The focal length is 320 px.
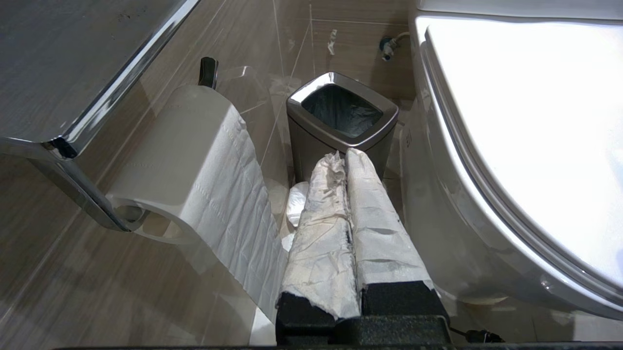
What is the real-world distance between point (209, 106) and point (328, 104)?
0.58 meters

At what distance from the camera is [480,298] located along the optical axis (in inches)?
27.91

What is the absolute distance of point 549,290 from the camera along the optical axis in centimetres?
37.6

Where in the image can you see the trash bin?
(340, 114)

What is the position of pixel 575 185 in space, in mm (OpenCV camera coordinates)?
(310, 9, 369)

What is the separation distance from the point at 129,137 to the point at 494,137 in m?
0.42

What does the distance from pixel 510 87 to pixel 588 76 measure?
0.427ft

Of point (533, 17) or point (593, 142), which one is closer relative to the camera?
point (593, 142)

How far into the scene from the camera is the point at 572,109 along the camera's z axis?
1.441 feet

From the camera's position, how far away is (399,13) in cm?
91.5

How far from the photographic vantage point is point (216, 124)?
236 mm

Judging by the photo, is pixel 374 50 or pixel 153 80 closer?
pixel 153 80

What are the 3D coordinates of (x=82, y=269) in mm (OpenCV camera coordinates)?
(-180, 72, 247)

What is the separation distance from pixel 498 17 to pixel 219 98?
2.089 feet

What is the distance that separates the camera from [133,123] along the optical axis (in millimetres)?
276

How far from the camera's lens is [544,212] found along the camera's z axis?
1.142 ft

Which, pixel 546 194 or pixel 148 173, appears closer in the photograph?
pixel 148 173

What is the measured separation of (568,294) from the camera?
0.35m
